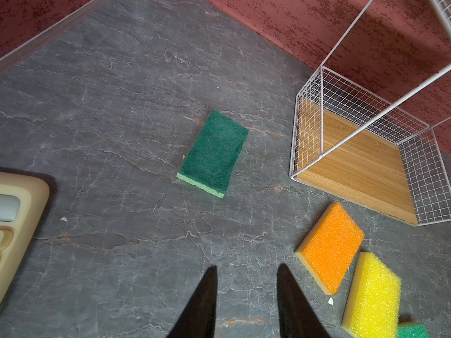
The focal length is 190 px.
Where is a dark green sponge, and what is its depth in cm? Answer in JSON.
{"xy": [214, 154], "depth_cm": 27.9}
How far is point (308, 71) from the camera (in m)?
0.491
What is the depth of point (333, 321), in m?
0.271
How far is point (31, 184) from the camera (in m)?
0.193
